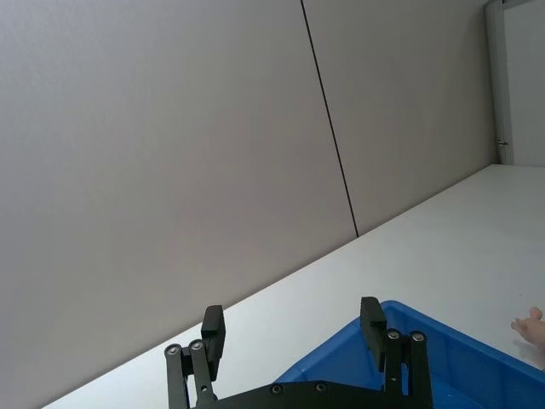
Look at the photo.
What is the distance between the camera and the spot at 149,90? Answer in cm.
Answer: 45.3 centimeters
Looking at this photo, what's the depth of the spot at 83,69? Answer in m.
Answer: 0.417 meters
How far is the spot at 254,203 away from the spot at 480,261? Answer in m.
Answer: 0.351 meters
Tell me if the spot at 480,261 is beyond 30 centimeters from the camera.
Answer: yes
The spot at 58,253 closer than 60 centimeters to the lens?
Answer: yes
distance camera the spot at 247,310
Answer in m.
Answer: 0.529 meters
